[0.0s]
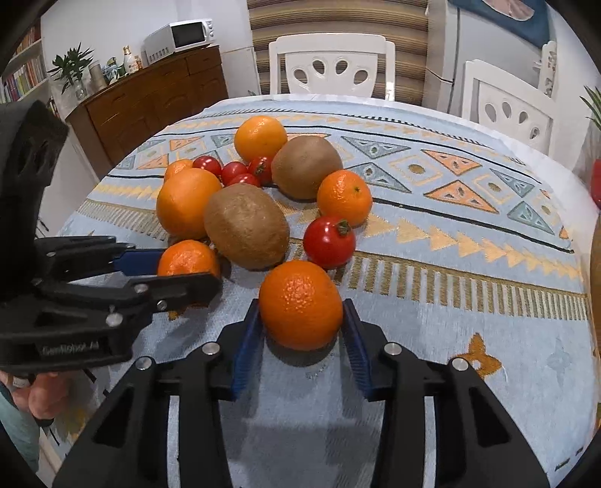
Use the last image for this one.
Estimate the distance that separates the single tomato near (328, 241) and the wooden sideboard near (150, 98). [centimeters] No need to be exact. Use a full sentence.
The real-world distance between the single tomato near (328, 241) and the wooden sideboard near (150, 98) is approximately 142 cm.

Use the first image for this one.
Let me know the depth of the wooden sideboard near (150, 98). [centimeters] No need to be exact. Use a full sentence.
The wooden sideboard near (150, 98) sits 89 cm from the camera.

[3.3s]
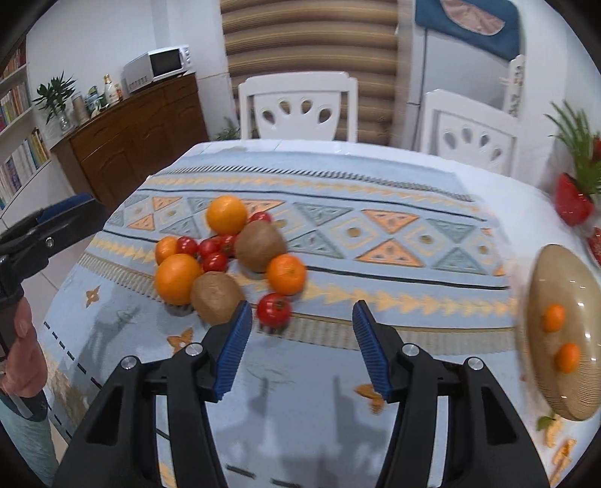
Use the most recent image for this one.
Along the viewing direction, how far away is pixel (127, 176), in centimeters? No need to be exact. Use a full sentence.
Measured from the camera, pixel (127, 176) is 102 cm away.

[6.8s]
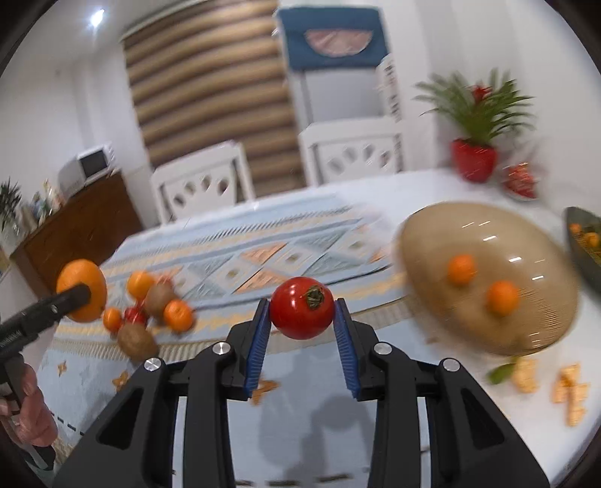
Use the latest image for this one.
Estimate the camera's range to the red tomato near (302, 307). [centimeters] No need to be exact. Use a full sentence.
Relative to the camera, the red tomato near (302, 307) sits at a depth of 11 cm.

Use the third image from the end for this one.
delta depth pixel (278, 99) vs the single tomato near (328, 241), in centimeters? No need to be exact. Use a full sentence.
The front-to-back separation from the single tomato near (328, 241) back to pixel (278, 99) is 32 cm.

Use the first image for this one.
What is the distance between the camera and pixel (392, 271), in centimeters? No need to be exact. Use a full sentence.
The camera depth at pixel (392, 271) is 15 cm.

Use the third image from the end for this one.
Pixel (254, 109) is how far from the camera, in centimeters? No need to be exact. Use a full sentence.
Pixel (254, 109) lies at roughly 37 cm from the camera.

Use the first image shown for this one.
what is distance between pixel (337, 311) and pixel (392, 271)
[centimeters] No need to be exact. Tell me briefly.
Straight-line distance, pixel (337, 311) to pixel (392, 271): 6 cm.

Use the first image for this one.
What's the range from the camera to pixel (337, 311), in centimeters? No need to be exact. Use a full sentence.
The z-distance from the camera to pixel (337, 311) is 10 cm.

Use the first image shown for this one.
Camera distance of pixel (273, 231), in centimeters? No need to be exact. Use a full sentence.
Looking through the camera, pixel (273, 231) is about 13 cm away.

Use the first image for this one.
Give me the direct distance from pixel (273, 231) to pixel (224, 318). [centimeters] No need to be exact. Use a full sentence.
The distance of pixel (273, 231) from pixel (224, 318) is about 6 cm.

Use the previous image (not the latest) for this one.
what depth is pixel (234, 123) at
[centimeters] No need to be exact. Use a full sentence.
The distance between the lens and pixel (234, 123) is 175 cm.

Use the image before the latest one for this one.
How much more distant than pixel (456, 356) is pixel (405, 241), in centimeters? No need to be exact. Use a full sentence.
Pixel (405, 241) is more remote from the camera than pixel (456, 356) by 10 cm.

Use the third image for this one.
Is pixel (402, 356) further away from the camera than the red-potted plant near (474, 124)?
no

